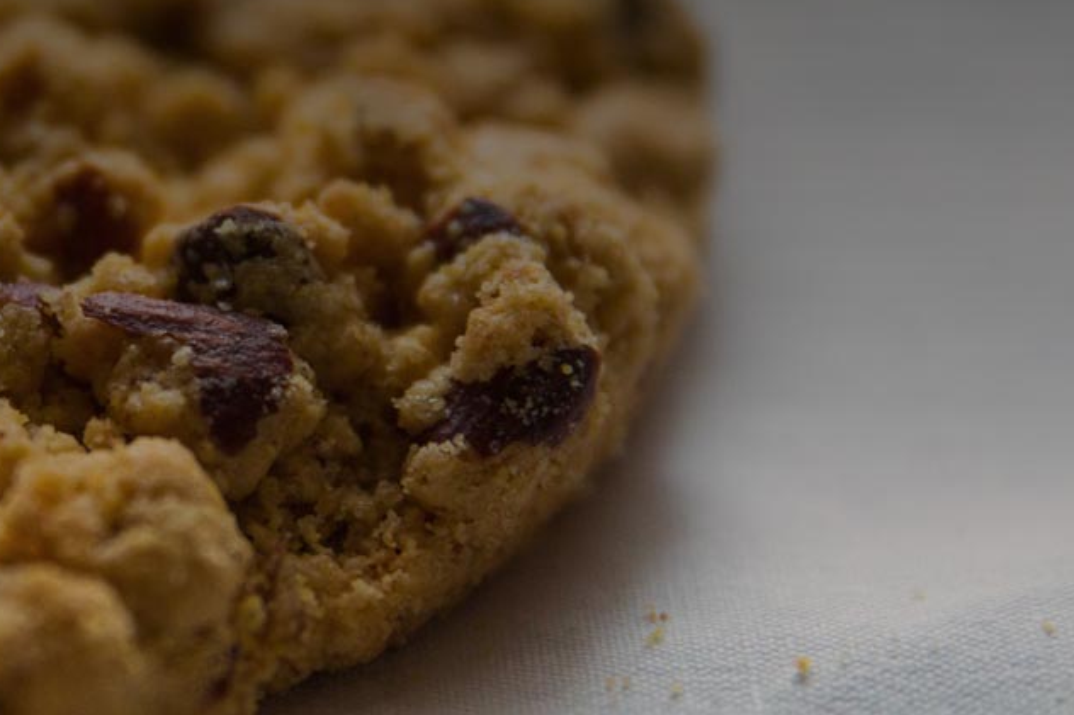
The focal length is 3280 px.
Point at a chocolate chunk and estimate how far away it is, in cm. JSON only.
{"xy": [216, 357], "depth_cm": 17.4}
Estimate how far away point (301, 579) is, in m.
0.17
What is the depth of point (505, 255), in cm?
18.1
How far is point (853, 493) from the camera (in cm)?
19.3
